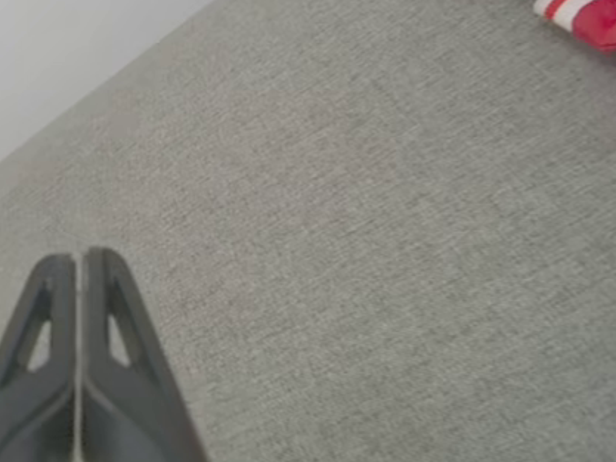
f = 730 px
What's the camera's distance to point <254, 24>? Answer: about 36.7 centimeters
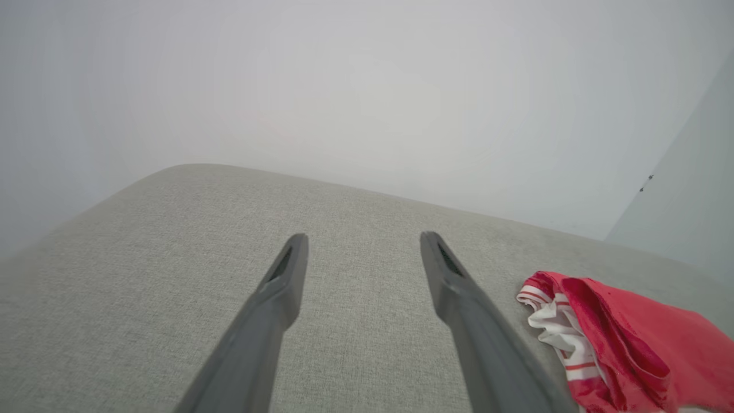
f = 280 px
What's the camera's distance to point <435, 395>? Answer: about 20.4 centimeters
